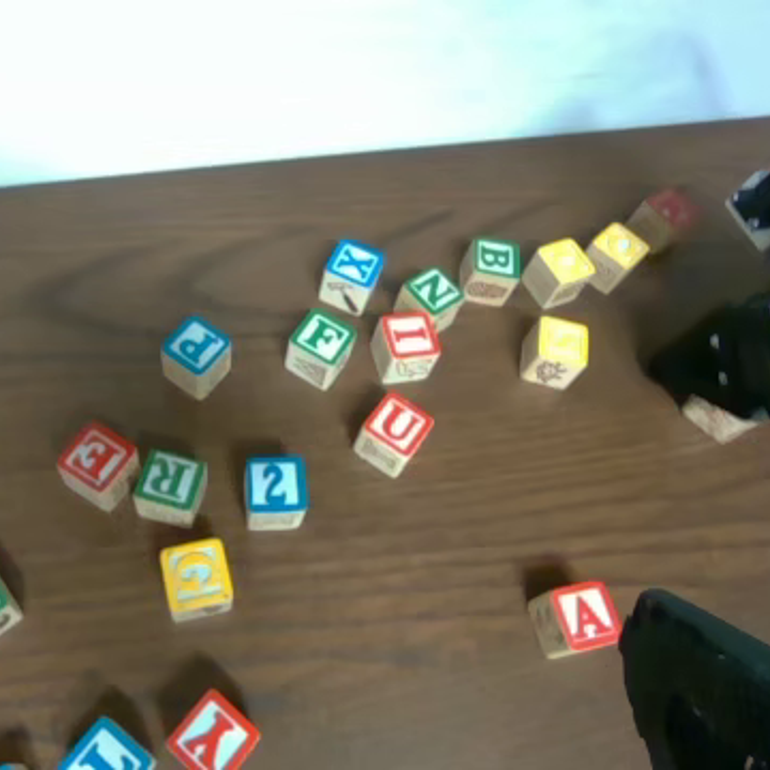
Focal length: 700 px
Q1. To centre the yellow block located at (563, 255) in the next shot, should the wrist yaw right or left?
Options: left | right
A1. right

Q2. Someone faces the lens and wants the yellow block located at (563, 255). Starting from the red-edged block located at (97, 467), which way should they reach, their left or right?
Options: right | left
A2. left

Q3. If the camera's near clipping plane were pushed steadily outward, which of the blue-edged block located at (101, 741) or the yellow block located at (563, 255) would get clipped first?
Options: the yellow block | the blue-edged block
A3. the blue-edged block

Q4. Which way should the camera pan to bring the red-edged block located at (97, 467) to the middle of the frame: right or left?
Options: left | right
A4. left

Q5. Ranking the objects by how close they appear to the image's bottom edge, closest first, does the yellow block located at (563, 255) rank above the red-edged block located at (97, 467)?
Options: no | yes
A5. no

